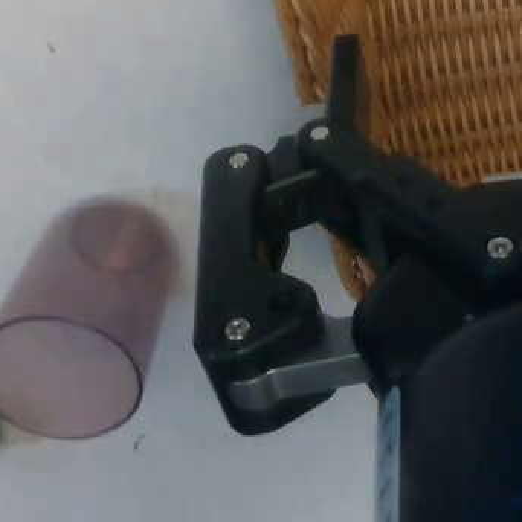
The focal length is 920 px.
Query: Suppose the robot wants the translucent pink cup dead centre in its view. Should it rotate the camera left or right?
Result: left
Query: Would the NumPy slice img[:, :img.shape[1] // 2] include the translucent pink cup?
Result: yes
